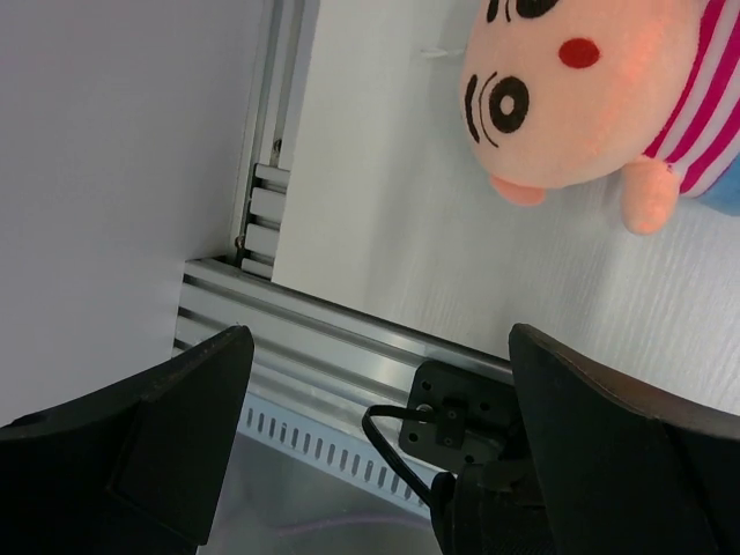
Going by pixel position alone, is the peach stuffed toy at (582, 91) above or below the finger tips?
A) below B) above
B)
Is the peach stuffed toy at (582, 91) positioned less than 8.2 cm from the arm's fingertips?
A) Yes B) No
B)
